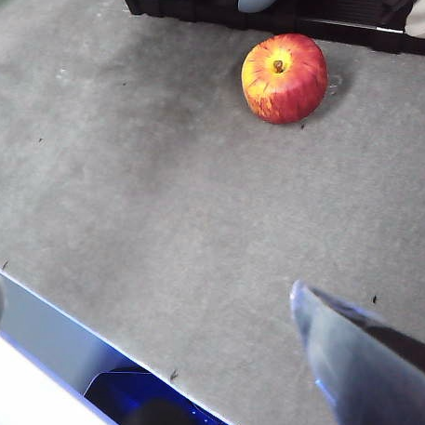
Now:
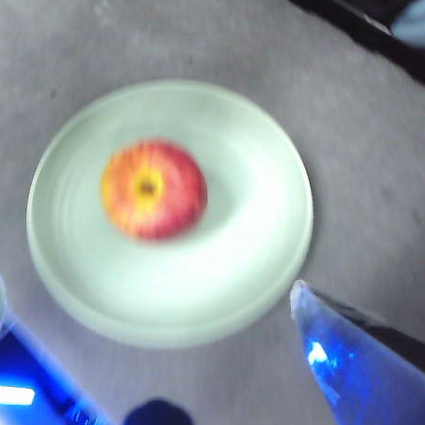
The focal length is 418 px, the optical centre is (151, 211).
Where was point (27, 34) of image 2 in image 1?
[17, 110]
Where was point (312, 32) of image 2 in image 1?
[202, 32]
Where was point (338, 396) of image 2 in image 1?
on the gripper
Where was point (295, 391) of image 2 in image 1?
on the gripper
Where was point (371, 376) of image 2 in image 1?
on the gripper
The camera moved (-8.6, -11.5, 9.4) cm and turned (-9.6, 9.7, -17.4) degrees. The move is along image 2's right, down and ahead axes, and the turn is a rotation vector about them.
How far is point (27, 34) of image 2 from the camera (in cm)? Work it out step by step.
Match in image 1: (17, 110)
Lens distortion: small
Corrected for the turn = (17, 110) rotated by (9.6, -9.7, 17.4) degrees = (-24, -30)
Shift in y = -30 - 34 = -64 px
Pixels from centre = -30 - 211 = -241 px
Depth = (focal length × move down - pixels from centre × move ahead) / shift = (418 × (-11.5) - (-241) × 9.4) / (-64) = (-4807 - (-2265.4)) / (-64) = -2541.6 / (-64) = 39.7 cm
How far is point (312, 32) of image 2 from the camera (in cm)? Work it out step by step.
Match in image 1: (202, 32)
Lens distortion: small
Corrected for the turn = (202, 32) rotated by (9.6, -9.7, 17.4) degrees = (199, -38)
Shift in x = 199 - 312 = -113 px
Pixels from centre = 199 - 151 = 48 px
Depth = (focal length × move right - pixels from centre × move ahead) / shift = (418 × (-8.6) - 48 × 9.4) / (-113) = (-3594.8 - 451.2) / (-113) = -4046 / (-113) = 35.8 cm
